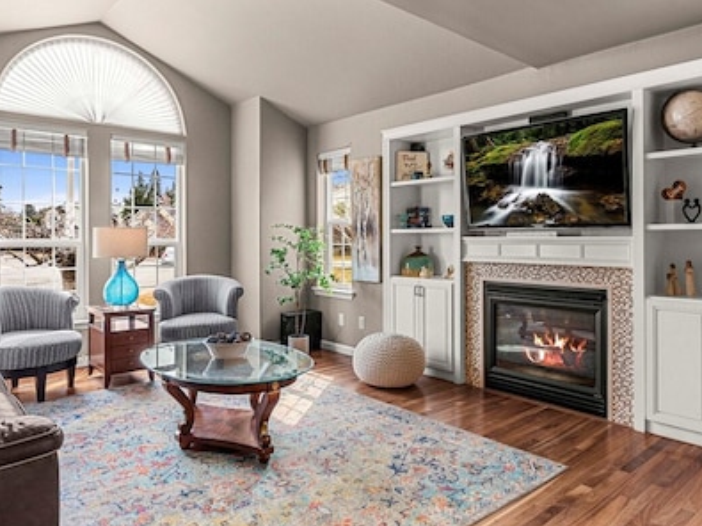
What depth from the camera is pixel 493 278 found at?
4.39 meters

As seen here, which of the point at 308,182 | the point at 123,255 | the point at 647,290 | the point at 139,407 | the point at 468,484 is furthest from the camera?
the point at 308,182

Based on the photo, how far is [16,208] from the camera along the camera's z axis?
521 cm

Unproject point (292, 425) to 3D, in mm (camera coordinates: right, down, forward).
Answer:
(-371, 1036, 3640)

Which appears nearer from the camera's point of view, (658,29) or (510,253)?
(658,29)

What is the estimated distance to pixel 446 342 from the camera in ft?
15.4

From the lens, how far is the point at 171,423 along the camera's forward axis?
3.71 metres

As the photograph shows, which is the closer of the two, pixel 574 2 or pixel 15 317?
pixel 574 2

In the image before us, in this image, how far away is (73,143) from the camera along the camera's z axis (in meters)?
5.41

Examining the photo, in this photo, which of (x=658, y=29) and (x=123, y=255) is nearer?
(x=658, y=29)

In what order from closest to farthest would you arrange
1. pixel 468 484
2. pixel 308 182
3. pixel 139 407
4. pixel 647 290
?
pixel 468 484 → pixel 647 290 → pixel 139 407 → pixel 308 182

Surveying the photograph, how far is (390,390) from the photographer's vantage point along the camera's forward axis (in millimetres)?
4476

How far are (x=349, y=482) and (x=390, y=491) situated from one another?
0.22 metres

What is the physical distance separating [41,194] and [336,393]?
3.42 metres

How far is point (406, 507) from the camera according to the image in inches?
101

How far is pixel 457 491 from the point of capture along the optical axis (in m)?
2.71

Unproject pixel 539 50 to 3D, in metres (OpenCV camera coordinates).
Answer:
(1.27, -1.43, 3.62)

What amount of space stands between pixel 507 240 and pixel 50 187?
426 cm

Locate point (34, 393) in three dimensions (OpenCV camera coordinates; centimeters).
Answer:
(-248, 102, 450)

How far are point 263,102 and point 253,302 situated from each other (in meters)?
2.16

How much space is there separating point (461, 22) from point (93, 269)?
4246 millimetres

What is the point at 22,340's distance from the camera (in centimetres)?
412

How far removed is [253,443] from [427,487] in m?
0.98
